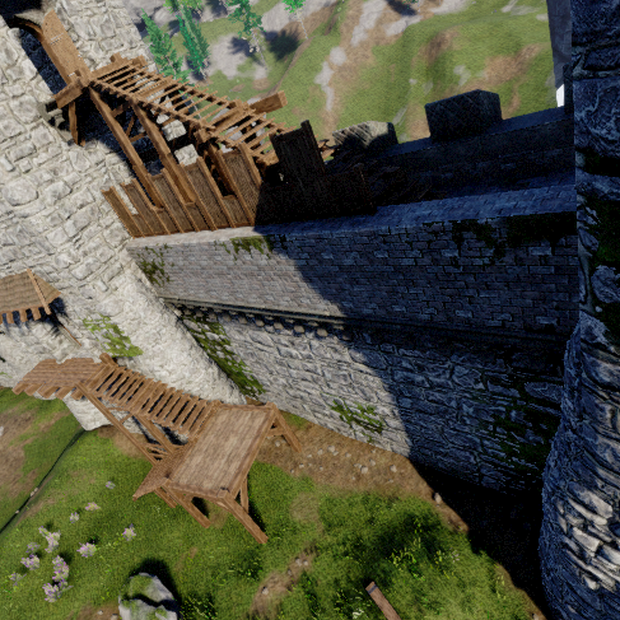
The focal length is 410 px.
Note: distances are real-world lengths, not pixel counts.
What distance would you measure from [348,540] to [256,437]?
4853mm

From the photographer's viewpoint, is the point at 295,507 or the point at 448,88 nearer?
the point at 295,507

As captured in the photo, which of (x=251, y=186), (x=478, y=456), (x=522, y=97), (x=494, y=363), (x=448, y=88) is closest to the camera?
(x=494, y=363)

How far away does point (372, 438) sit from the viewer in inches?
633

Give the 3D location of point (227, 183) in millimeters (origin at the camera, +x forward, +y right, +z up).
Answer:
(12471, -2560, 3797)

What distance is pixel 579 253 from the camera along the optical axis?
495 cm

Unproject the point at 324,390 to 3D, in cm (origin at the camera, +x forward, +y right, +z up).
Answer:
(1576, 50, -316)

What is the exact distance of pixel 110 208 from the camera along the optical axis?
16.3 metres

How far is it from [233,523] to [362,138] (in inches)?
589

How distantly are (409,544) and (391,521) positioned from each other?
1.11 metres

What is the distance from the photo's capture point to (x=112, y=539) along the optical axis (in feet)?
58.0

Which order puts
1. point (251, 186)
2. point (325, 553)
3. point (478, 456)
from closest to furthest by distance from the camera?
1. point (251, 186)
2. point (478, 456)
3. point (325, 553)

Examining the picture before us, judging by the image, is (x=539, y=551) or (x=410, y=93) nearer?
(x=539, y=551)

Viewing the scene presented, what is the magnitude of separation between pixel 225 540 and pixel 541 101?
2220 inches

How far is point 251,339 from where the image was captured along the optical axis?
54.2 feet

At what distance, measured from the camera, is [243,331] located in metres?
16.5

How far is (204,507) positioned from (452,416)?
11.4 meters

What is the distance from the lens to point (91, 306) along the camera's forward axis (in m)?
16.0

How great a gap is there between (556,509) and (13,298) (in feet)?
66.4

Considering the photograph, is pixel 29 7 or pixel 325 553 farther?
pixel 29 7

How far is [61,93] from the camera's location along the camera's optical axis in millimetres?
13986

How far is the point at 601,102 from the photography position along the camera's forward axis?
387cm

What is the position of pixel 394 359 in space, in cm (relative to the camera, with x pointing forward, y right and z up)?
(1200, 241, -148)
